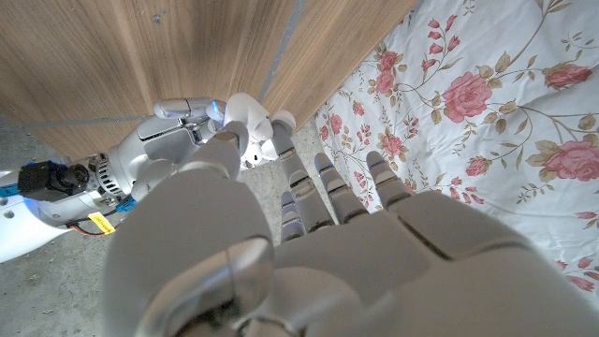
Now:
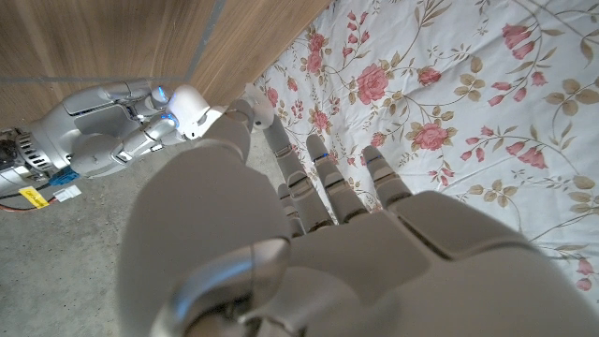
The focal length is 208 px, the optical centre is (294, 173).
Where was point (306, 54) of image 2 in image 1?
[375, 75]
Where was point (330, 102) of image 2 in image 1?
[406, 124]
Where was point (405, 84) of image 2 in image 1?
[522, 92]
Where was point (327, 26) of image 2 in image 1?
[401, 41]
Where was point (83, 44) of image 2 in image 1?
[174, 84]
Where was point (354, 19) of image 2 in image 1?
[437, 26]
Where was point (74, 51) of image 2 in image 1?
[167, 91]
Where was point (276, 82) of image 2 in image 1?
[340, 108]
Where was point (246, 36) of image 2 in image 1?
[312, 62]
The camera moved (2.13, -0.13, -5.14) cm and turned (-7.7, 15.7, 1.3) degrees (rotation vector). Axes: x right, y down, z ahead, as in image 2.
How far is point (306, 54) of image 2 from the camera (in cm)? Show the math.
Match in image 1: (375, 75)
Lens distortion: small, but non-square pixels can throw off triangulation
Estimated depth ≈ 62.6 cm
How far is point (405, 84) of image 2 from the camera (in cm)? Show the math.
Match in image 1: (522, 92)
Lens distortion: small, but non-square pixels can throw off triangulation
Estimated depth ≈ 46.7 cm
